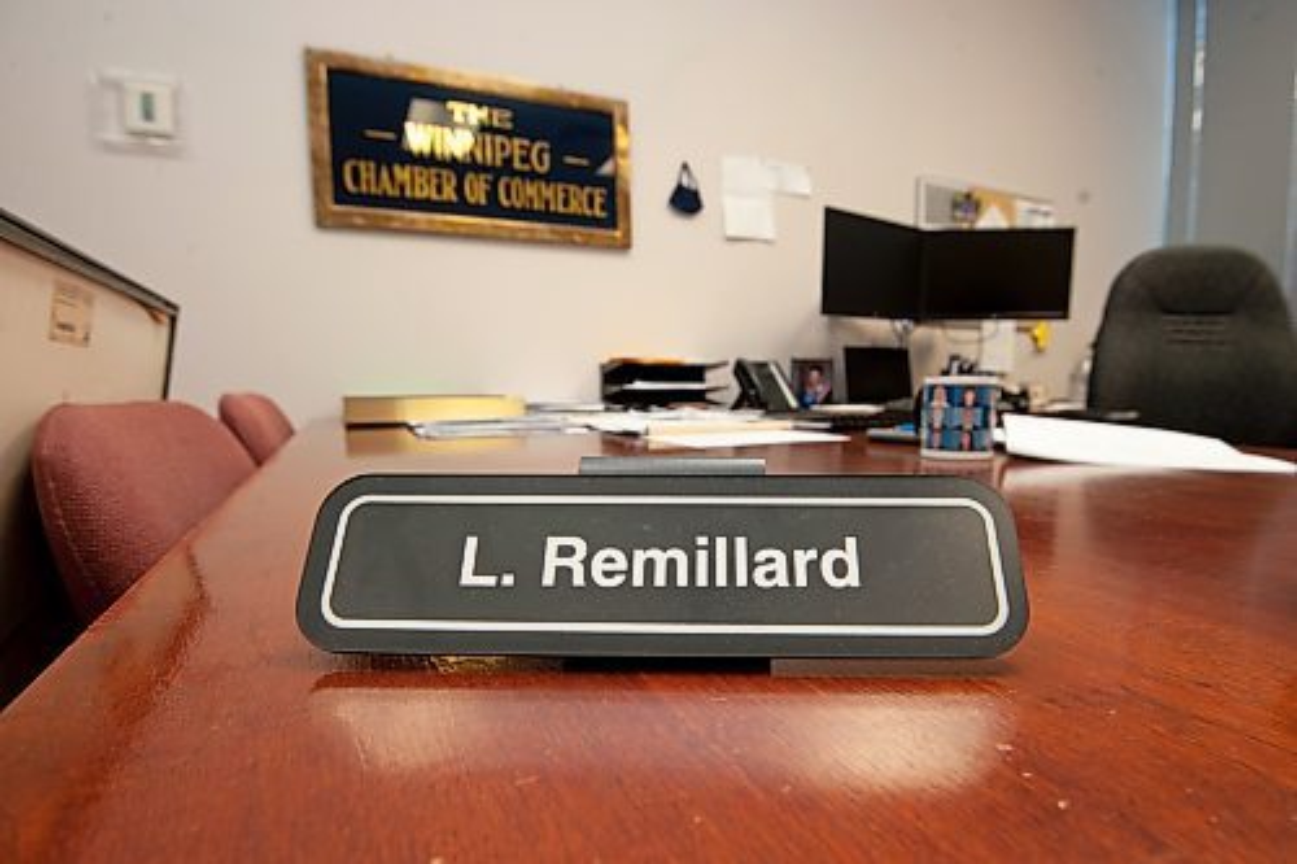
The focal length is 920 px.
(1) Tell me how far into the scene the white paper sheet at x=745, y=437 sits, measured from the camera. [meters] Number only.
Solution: 1.34
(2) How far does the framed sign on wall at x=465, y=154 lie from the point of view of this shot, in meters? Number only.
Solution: 2.17
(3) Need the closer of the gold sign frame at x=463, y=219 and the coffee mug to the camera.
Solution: coffee mug
